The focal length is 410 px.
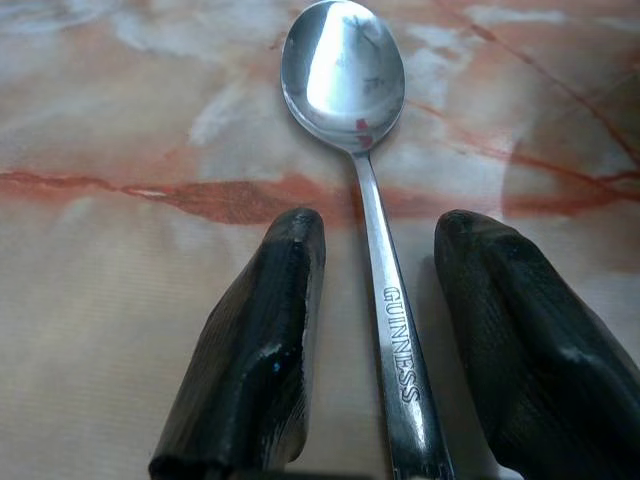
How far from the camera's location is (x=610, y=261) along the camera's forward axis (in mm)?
105

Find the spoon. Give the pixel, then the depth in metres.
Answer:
(345, 74), 0.126 metres

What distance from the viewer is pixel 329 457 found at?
0.085 meters

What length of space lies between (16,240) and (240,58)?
0.333 ft

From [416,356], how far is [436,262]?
0.025 m

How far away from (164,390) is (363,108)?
0.096 m

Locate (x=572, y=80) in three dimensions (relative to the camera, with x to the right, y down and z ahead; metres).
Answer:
(0.090, -0.055, 0.141)

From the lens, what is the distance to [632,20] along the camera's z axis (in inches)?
6.16

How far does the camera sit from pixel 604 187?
11.7 cm

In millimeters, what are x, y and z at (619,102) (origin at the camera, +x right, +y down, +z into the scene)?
(101, -44, 134)

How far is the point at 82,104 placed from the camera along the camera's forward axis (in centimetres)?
15.1

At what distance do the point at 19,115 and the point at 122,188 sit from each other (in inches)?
2.43

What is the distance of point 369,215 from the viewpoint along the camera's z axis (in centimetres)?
11.3

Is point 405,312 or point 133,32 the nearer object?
point 405,312

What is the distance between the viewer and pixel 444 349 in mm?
94

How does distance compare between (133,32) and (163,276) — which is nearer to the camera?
(163,276)

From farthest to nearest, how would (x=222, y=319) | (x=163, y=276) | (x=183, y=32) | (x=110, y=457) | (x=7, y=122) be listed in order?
(x=183, y=32) > (x=7, y=122) > (x=163, y=276) > (x=110, y=457) > (x=222, y=319)

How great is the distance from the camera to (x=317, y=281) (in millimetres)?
91
